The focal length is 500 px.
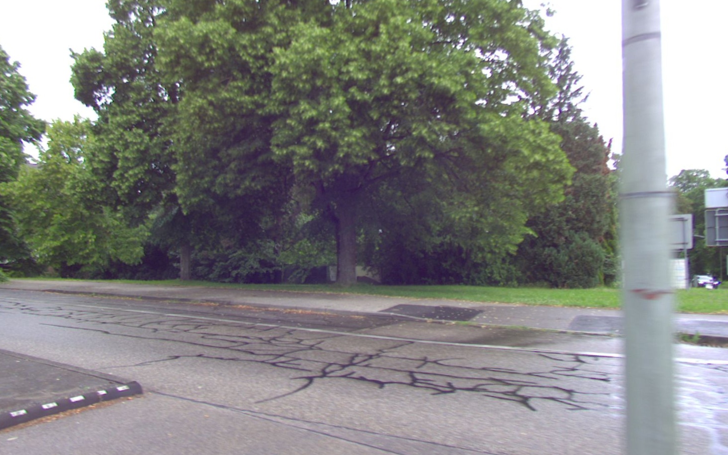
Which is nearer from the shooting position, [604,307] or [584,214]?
[604,307]

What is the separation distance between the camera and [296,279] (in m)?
32.4

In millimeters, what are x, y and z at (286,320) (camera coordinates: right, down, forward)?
(-1918, 2220, 12102)

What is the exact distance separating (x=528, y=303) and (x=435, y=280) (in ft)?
48.6

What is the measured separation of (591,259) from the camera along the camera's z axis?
961 inches

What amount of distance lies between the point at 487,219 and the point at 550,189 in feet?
16.1

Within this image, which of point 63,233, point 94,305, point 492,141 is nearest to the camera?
point 492,141

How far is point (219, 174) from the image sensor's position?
16919mm

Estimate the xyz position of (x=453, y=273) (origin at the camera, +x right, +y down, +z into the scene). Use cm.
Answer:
(482, 246, 2755)

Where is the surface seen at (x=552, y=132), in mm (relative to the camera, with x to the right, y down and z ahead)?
(4698, -2300, 13127)

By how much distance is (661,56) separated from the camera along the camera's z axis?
6.32 feet

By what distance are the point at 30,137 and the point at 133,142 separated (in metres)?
27.0

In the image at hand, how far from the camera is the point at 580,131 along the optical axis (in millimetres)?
26185

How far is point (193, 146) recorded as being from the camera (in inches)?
661

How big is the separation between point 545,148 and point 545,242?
12.9 meters

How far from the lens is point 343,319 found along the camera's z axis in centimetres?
1244

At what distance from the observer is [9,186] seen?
30.8m

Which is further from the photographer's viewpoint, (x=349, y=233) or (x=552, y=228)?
(x=552, y=228)

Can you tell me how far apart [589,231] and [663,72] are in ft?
85.2

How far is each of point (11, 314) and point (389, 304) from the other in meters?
10.1

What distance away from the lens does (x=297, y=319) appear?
12.1 meters

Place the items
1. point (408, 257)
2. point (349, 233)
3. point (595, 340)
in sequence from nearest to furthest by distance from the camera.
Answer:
point (595, 340) < point (349, 233) < point (408, 257)

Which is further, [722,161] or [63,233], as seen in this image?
[722,161]
